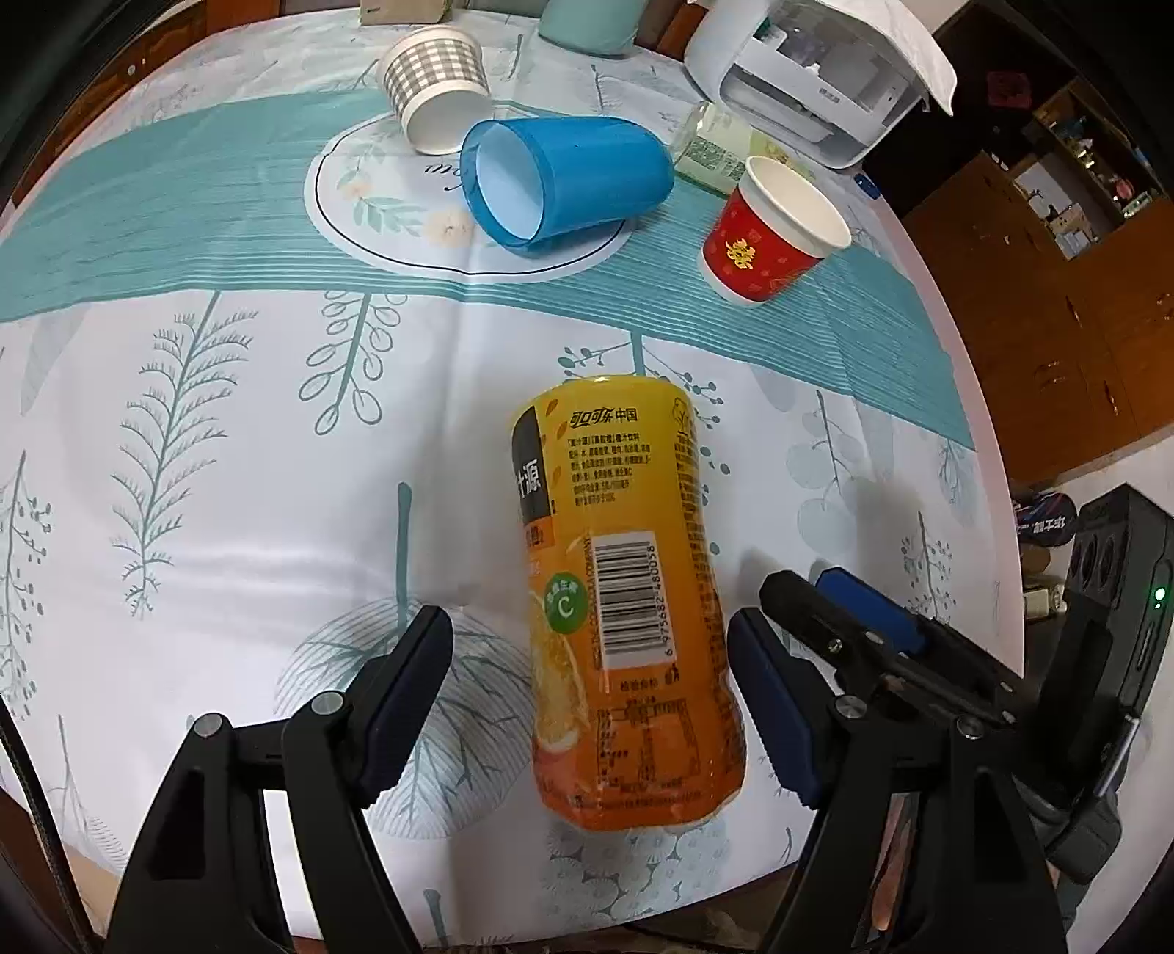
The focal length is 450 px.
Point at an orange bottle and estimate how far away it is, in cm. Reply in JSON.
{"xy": [637, 723], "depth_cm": 9.7}
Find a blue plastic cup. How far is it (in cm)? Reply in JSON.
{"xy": [536, 180], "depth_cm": 16.0}
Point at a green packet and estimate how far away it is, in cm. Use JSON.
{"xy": [711, 147], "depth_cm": 23.2}
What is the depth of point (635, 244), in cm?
22.8
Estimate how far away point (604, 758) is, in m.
0.095
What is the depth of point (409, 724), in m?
0.083
